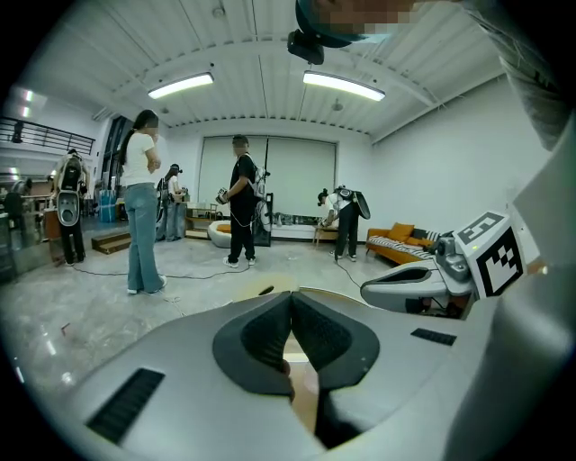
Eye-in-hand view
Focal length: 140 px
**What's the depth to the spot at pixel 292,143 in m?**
3.34

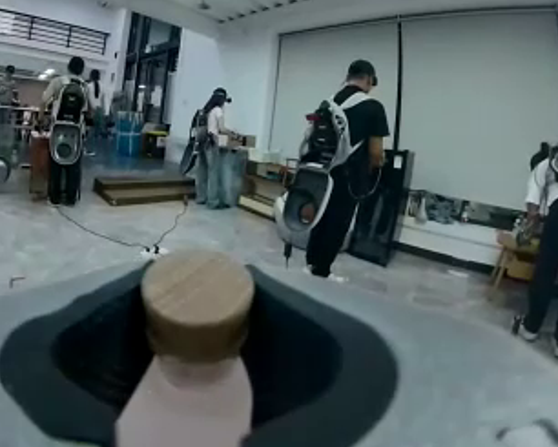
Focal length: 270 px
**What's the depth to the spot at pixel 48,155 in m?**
2.40

